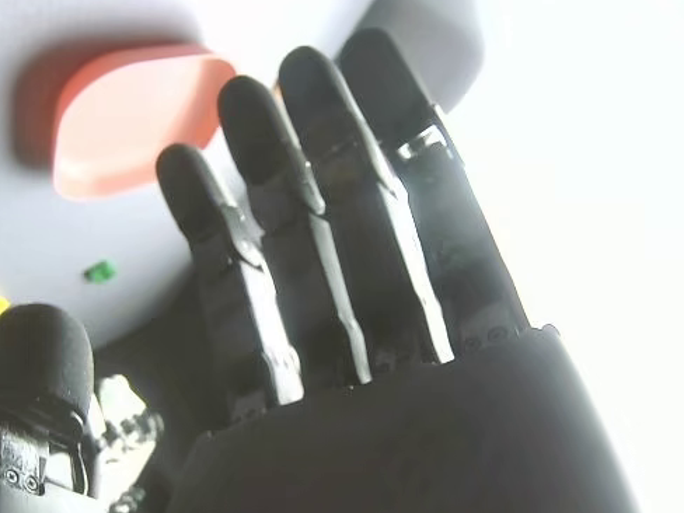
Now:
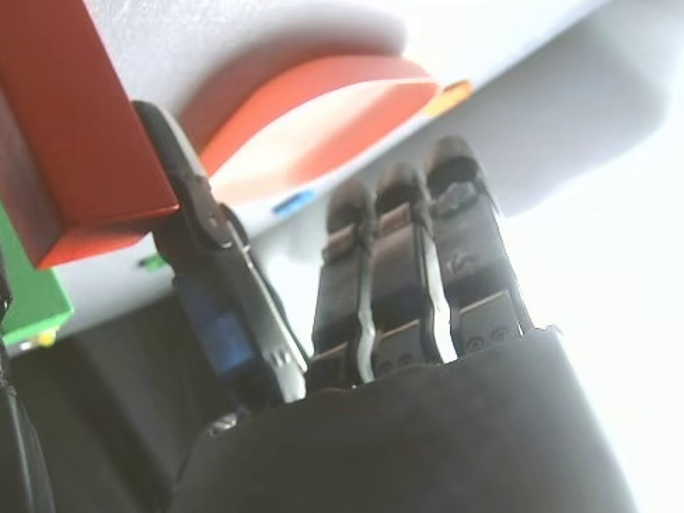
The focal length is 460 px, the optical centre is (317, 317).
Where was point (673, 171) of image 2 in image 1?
[513, 96]
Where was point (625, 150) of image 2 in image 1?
[464, 88]
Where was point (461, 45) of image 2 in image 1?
[263, 28]
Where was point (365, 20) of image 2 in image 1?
[129, 20]
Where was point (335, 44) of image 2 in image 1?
[117, 43]
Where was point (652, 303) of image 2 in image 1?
[543, 223]
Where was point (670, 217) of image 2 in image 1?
[528, 139]
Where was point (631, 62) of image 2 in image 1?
[438, 10]
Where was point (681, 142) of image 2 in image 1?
[509, 68]
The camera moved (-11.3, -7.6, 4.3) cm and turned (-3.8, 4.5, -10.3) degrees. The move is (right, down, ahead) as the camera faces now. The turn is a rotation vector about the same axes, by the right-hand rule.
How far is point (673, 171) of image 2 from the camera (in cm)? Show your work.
Match in image 1: (513, 96)
Lens distortion: small
Corrected for the turn = (513, 96) rotated by (3.8, -4.5, 10.3) degrees = (516, 101)
Shift in x = 516 - 673 = -157 px
Pixels from centre = 516 - 317 = 199 px
Depth = (focal length * move right - pixels from centre * move ahead) / shift = (460 * (-11.3) - 199 * 4.3) / (-157) = (-5198 - 855.7) / (-157) = -6053.7 / (-157) = 38.6 cm
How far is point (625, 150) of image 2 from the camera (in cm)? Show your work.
Match in image 1: (464, 88)
Lens distortion: small
Corrected for the turn = (464, 88) rotated by (3.8, -4.5, 10.3) degrees = (471, 83)
Shift in x = 471 - 625 = -154 px
Pixels from centre = 471 - 317 = 154 px
Depth = (focal length * move right - pixels from centre * move ahead) / shift = (460 * (-11.3) - 154 * 4.3) / (-154) = (-5198 - 662.2) / (-154) = -5860.2 / (-154) = 38.1 cm
